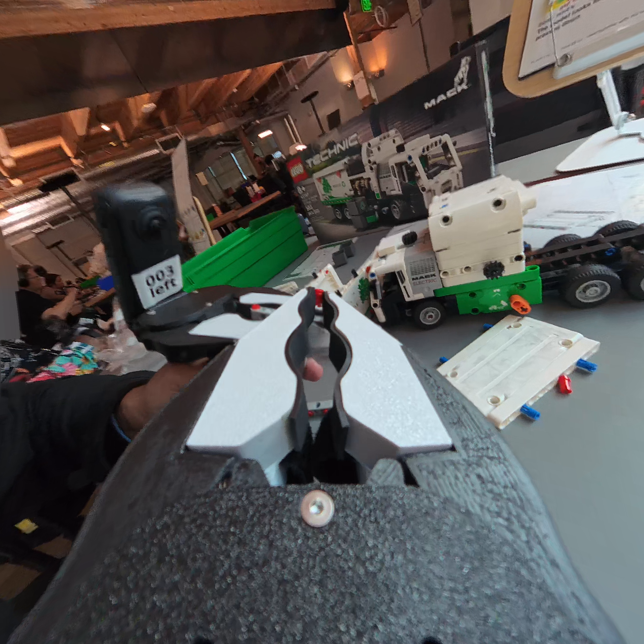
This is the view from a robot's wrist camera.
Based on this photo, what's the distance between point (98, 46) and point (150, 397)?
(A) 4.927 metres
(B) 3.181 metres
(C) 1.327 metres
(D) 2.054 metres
(A)
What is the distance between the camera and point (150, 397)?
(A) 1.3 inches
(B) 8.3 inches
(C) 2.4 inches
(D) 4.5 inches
(B)
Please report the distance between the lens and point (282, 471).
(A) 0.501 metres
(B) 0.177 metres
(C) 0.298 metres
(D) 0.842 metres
(B)
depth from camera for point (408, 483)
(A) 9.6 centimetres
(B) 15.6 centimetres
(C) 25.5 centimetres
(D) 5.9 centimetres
(D)
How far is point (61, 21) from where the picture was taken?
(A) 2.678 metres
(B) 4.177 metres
(A)
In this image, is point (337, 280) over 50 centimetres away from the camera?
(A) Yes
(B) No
(B)
